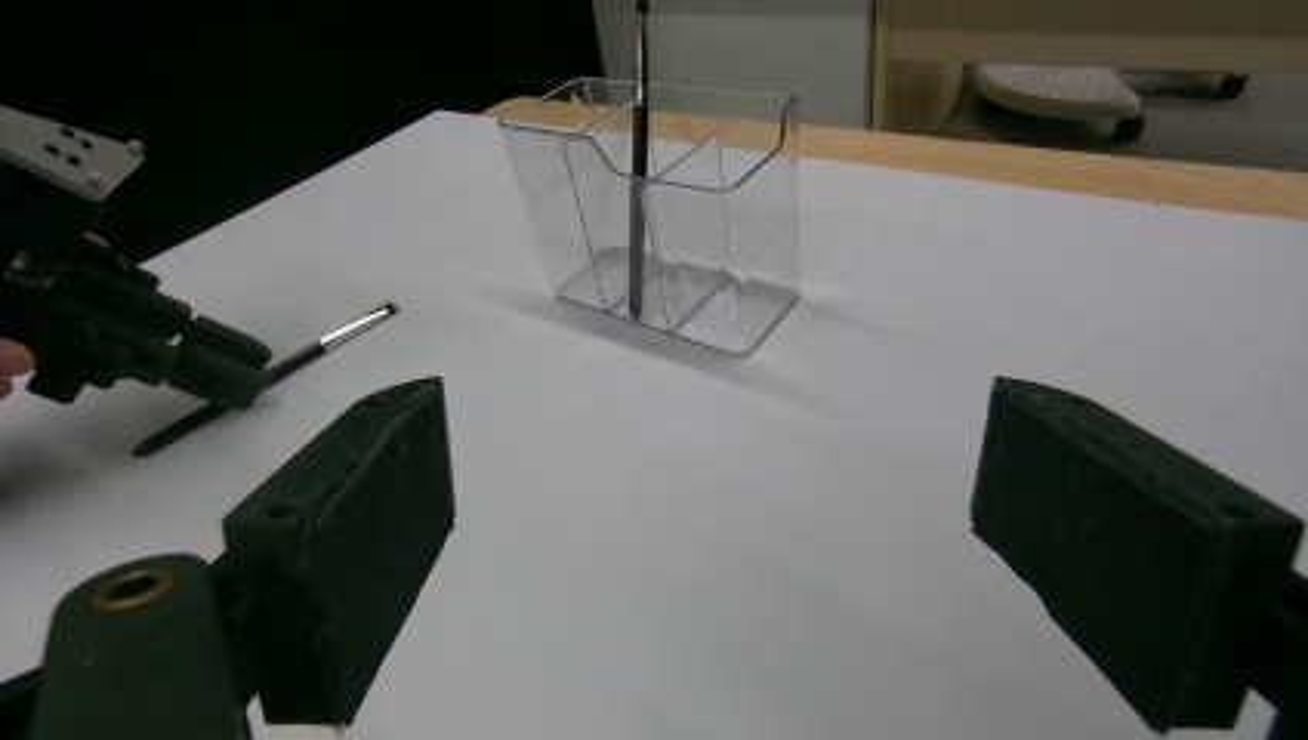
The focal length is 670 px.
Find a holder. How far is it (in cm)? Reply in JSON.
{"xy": [714, 192], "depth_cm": 25.7}
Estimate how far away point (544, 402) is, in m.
0.311
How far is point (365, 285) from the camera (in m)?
0.425
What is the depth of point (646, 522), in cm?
25.1
